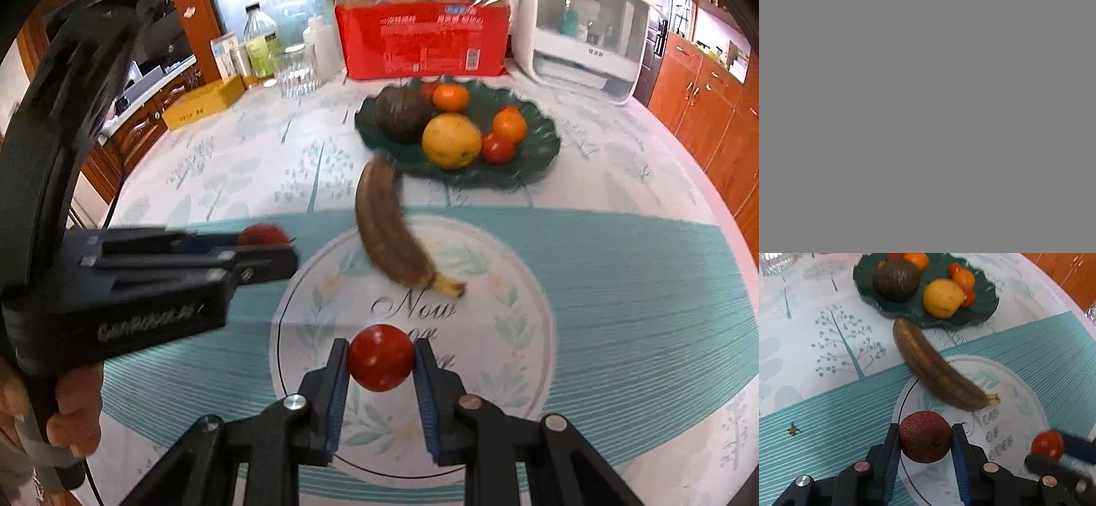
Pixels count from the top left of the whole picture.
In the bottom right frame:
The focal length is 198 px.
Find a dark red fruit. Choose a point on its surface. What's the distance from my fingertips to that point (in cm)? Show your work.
Where the fingertips would meet: at (922, 431), depth: about 13.1 cm
Dark red fruit: at (925, 440), depth: about 10.2 cm
Forward = object depth - fingertip depth = 10.2 - 13.1 = -2.9 cm
Right of the fingertips: about 0.2 cm
Down from the fingertips: about -0.3 cm
Distance = sqrt(forward^2 + right^2 + down^2) = sqrt((-2.9)^2 + 0.2^2 + (-0.3)^2) = 2.9 cm
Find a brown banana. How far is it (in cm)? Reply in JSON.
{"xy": [937, 367], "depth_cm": 19.0}
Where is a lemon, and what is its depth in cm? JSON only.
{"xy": [942, 297], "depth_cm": 23.1}
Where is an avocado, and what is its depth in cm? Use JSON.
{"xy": [895, 280], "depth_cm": 22.5}
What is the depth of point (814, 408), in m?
0.176
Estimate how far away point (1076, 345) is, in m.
0.348
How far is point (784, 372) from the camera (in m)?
0.185
